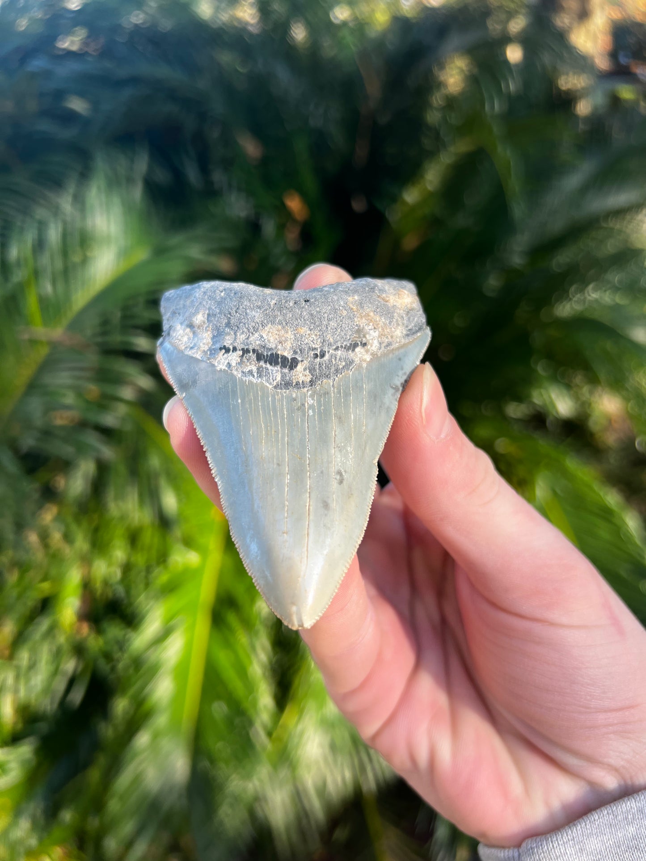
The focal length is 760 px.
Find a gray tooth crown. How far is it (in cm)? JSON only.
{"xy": [293, 417], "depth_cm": 17.0}
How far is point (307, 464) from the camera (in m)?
0.167
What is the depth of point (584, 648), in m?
0.206
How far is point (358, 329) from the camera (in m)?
0.179
